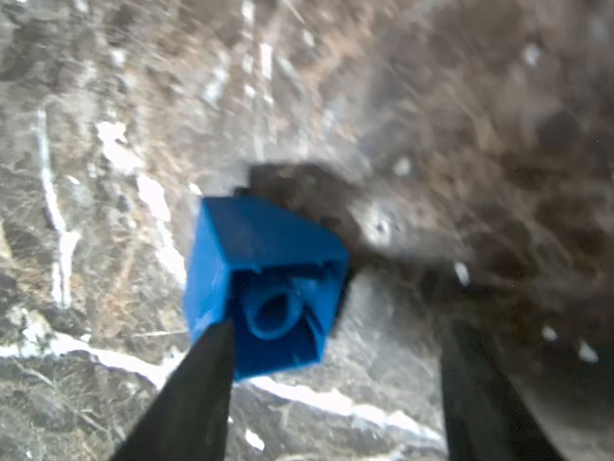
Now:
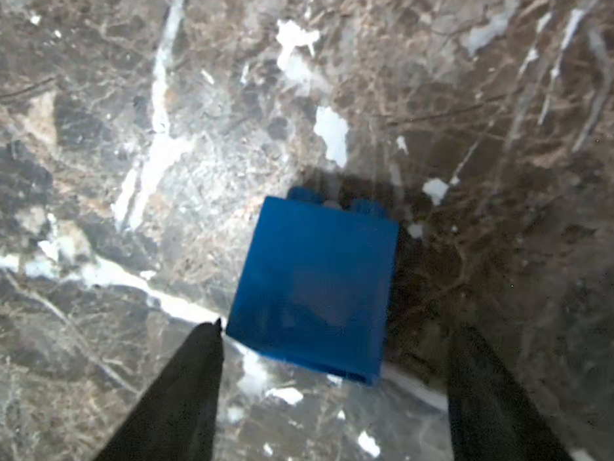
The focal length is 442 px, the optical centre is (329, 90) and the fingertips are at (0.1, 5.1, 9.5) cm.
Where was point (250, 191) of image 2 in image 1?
[121, 256]
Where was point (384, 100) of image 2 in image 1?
[175, 160]
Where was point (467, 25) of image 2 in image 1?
[204, 84]
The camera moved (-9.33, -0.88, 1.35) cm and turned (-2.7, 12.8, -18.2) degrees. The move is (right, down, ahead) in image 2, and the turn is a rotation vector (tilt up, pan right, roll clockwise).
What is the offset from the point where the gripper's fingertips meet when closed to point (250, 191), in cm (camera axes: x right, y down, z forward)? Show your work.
Match in image 1: (121, 256)
Lens distortion: small
With the camera's turn undone = (121, 256) rotated by (2.7, -12.8, 18.2) degrees = (-58, 157)
Disparity in x = -58 - 250 = -308 px
Pixels from centre = -58 - 329 = -387 px
Depth = (focal length × move right - pixels from centre × move ahead) / disparity = (442 × (-9.33) - (-387) × 1.35) / (-308) = (-4123.86 - (-522.45)) / (-308) = -3601.41 / (-308) = 11.7 cm
Right of the camera ≈ -2.1 cm
Down from the camera ≈ 2.5 cm
From the fingertips = (right, down, depth) - fingertips = (-2.1, 2.5, 11.7) - (0.1, 5.1, 9.5) = (-2.2, -2.6, 2.2) cm
Would closing now pinch that exact spot? no
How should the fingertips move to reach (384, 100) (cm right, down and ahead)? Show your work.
Match in image 1: (175, 160)
Lens distortion: small
With the camera's turn undone = (175, 160) rotated by (2.7, -12.8, 18.2) degrees = (42, 72)
Disparity in x = 42 - 384 = -342 px
Pixels from centre = 42 - 329 = -287 px
Depth = (focal length × move right - pixels from centre × move ahead) / disparity = (442 × (-9.33) - (-287) × 1.35) / (-342) = (-4123.86 - (-387.45)) / (-342) = -3736.41 / (-342) = 10.9 cm
Right of the camera = (x - centre x) × depth / focal length = (384 - 329) × 10.9 / 442 = 1.4 cm
Down from the camera = (y - centre y) × depth / focal length = (100 - 90) × 10.9 / 442 = 0.2 cm
From the fingertips = (right, down, depth) - fingertips = (1.4, 0.2, 10.9) - (0.1, 5.1, 9.5) = (1.3, -4.9, 1.4) cm
Would closing now pinch that exact spot? no
